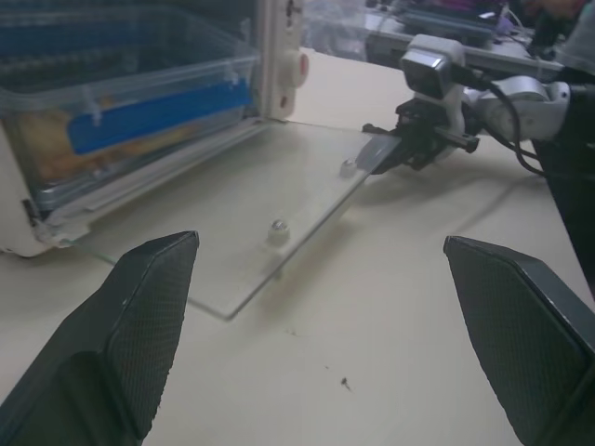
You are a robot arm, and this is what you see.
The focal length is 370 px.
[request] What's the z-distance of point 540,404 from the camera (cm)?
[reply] Point 540,404 appears at a camera distance of 6.5 centimetres.
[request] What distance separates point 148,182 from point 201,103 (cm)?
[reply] From point 148,182 to point 201,103 it is 8.8 centimetres.
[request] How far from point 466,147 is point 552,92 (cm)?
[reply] The segment joining point 552,92 and point 466,147 has a length of 10.8 centimetres.
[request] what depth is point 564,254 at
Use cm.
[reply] Point 564,254 appears at a camera distance of 30.6 centimetres.
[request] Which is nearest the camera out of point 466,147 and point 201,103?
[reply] Of point 201,103 and point 466,147, the one nearer the lens is point 201,103.
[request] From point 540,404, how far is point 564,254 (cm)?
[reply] The distance separating point 540,404 and point 564,254 is roughly 30.2 centimetres.
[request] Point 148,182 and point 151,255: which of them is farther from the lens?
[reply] Between point 148,182 and point 151,255, the object deeper in the scene is point 148,182.
